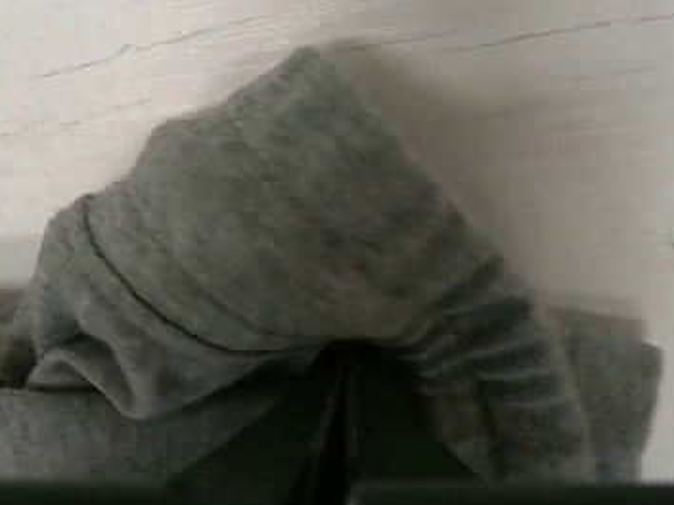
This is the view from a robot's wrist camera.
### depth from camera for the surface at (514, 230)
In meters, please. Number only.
0.147

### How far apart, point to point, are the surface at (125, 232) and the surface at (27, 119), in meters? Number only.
0.036

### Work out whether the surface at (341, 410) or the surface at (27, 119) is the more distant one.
surface at (27, 119)

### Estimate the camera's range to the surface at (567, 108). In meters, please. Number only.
0.133

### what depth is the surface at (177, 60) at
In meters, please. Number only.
0.137

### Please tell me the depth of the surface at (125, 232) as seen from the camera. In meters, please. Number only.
0.128

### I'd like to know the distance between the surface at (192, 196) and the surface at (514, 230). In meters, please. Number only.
0.063

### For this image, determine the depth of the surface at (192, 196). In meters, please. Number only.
0.126

